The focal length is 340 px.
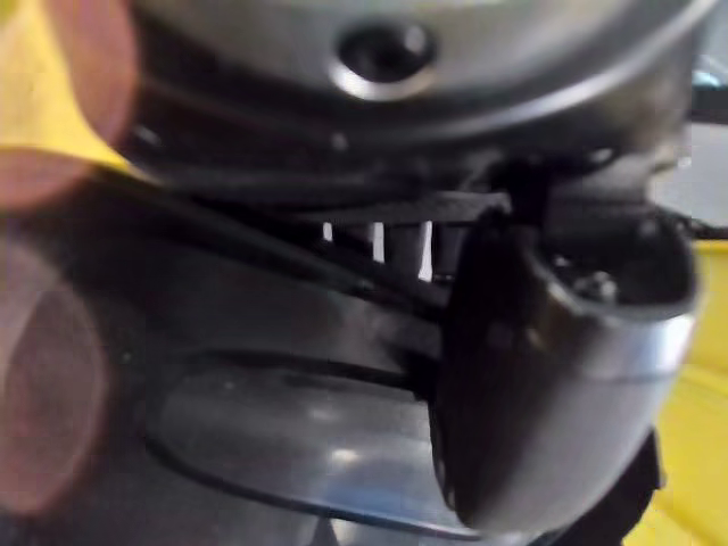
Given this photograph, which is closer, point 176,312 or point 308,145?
point 308,145

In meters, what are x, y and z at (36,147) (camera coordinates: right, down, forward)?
(-0.097, -0.041, 0.096)

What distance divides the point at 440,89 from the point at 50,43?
10.8cm

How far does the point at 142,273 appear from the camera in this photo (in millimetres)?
84

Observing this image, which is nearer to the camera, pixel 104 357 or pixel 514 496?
pixel 514 496

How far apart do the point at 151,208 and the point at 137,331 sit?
0.121 feet

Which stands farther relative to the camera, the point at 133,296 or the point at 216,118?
the point at 133,296

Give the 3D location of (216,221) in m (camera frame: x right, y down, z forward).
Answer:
(-0.035, -0.015, 0.074)

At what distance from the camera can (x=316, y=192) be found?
63 millimetres

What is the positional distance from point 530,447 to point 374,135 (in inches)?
2.14

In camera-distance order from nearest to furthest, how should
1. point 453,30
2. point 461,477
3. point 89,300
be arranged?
1. point 453,30
2. point 461,477
3. point 89,300

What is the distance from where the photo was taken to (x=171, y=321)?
88mm

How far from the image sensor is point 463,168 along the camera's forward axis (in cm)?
5.4

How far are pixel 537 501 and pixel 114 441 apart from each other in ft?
0.377

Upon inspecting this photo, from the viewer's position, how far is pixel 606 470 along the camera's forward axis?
5.6 centimetres

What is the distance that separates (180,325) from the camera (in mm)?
88

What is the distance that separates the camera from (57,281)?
0.089 m

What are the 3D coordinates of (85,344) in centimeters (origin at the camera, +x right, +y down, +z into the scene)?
(-8.2, 1.4, 9.6)

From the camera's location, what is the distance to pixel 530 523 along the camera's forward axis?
2.45 inches

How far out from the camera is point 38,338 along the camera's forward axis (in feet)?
0.316

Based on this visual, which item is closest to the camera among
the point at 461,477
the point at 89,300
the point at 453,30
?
the point at 453,30
